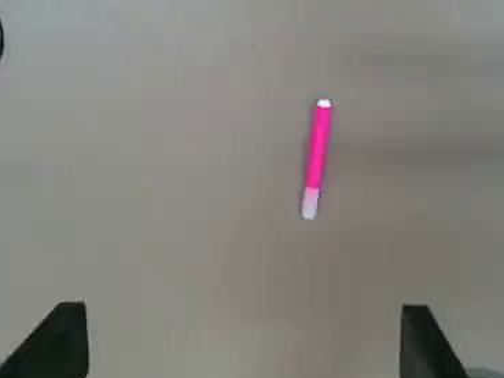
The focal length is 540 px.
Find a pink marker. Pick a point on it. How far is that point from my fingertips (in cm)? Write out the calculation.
Where the fingertips would meet: at (247, 312), depth ~ 15.6 cm
Pink marker: at (323, 107), depth ~ 57.1 cm
Ahead = object depth - fingertip depth = 57.1 - 15.6 = 41.5 cm
Right of the fingertips ~ 5.9 cm
Down from the fingertips ~ -8.4 cm
Distance = sqrt(ahead**2 + right**2 + down**2) = sqrt(41.5**2 + 5.9**2 + (-8.4)**2) = 42.8 cm
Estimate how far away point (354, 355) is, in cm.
64.5
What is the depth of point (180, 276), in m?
0.622
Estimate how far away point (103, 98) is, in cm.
57.6
